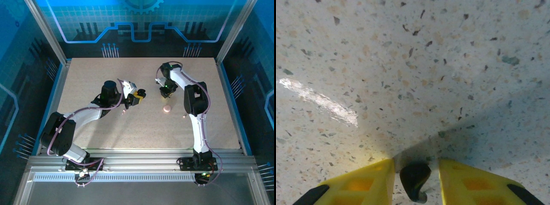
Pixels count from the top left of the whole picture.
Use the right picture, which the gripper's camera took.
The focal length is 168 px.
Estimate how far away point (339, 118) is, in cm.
7.9
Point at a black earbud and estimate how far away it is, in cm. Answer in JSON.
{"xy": [414, 177], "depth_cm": 8.2}
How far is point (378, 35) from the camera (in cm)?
6.3
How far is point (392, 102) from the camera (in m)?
0.076
